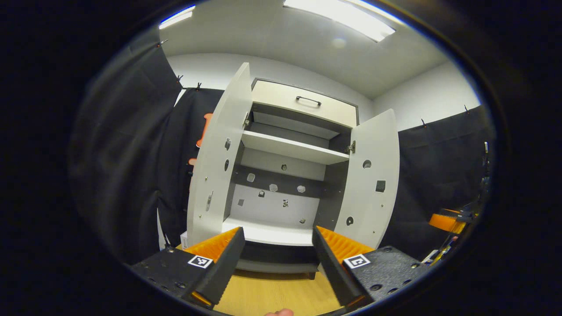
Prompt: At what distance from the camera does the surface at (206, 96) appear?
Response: 0.38 meters

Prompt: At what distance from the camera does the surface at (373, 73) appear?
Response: 0.56 meters

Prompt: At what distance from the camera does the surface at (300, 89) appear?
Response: 0.23 meters

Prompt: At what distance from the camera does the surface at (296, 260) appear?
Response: 0.23 meters

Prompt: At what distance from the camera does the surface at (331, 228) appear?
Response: 0.22 meters

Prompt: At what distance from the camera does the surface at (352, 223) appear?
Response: 0.16 meters

